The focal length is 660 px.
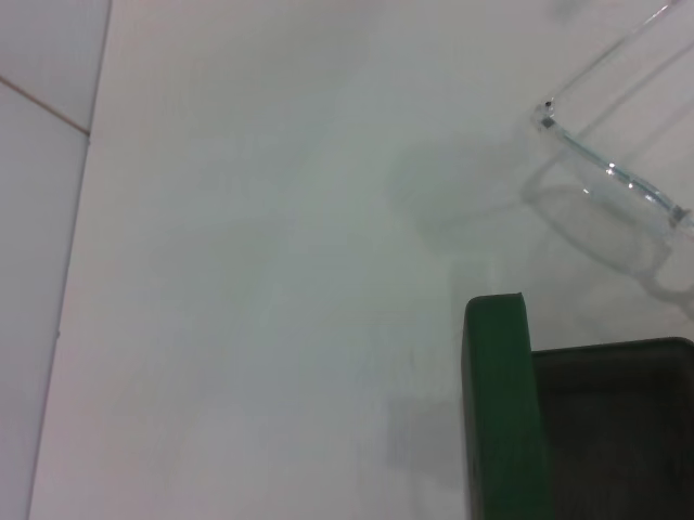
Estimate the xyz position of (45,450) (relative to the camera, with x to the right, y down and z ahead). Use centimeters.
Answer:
(-16.9, 10.7, 38.2)

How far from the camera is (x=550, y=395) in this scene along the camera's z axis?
264 millimetres

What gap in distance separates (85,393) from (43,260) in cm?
8.8

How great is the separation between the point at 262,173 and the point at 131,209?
97 mm

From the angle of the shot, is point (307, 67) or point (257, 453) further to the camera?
point (307, 67)

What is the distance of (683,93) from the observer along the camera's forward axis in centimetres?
27.8

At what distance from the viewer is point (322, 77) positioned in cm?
37.6

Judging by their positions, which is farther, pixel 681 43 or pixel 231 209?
pixel 231 209

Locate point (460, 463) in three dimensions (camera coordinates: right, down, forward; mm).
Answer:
(49, 82, 273)

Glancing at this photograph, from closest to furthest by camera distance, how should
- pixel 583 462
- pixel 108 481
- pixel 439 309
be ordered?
pixel 583 462
pixel 439 309
pixel 108 481

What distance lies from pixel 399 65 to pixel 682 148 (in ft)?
0.48

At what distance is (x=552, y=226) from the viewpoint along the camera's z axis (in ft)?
0.94

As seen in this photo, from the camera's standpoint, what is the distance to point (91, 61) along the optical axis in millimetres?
467

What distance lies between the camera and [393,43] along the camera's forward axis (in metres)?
0.36

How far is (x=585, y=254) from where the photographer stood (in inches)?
10.86

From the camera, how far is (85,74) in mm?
460

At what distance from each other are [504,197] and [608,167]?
4.5 cm

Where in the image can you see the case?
(497, 412)
